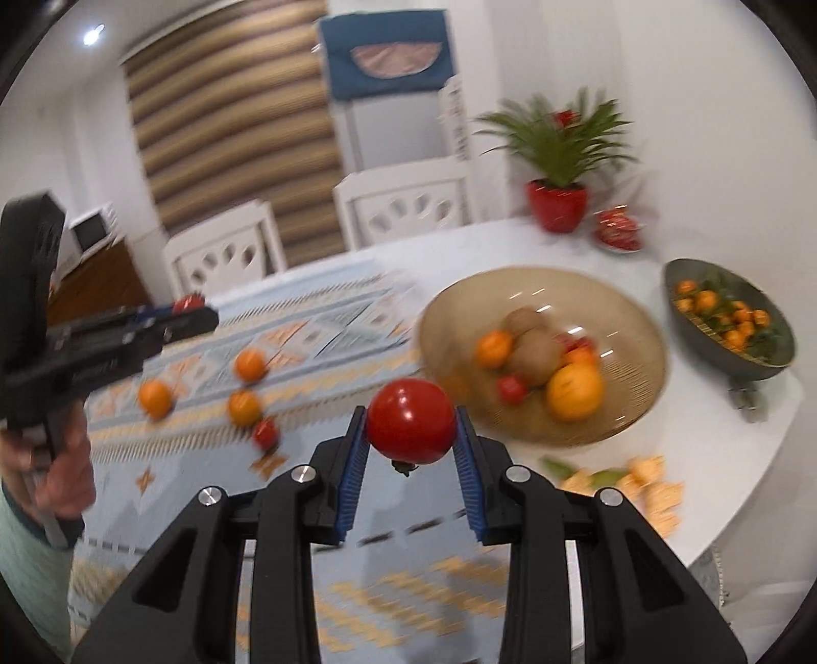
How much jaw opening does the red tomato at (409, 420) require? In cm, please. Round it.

The red tomato at (409, 420): about 3cm.

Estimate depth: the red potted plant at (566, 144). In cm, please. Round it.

Around 50cm.

